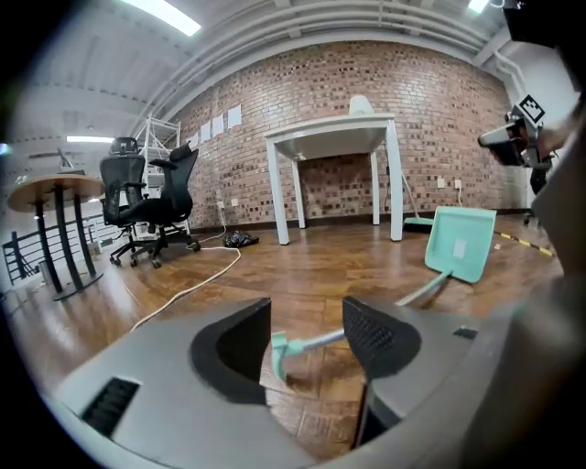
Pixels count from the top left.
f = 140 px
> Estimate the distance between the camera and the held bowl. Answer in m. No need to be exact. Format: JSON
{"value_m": null}
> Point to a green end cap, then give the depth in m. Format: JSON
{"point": [279, 353], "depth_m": 0.14}
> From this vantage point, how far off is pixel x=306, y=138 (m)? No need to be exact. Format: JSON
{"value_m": 0.78}
